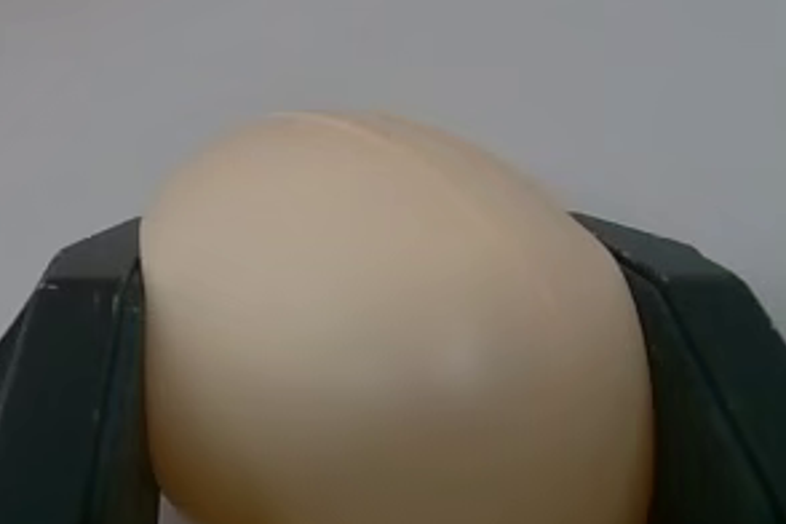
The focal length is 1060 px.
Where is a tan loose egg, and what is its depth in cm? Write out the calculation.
Position in the image: (399, 383)
Endpoints: (148, 399), (650, 380)
Span in pixels = √((650 - 148)² + (399 - 380)²) = 502 px
Real span ≈ 3.6 cm
Depth = focal length × real span / span in pixels = 1060 × 3.6 / 502 = 7.6 cm
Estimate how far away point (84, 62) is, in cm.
12.9
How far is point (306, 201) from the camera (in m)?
0.077
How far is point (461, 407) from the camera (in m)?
0.069
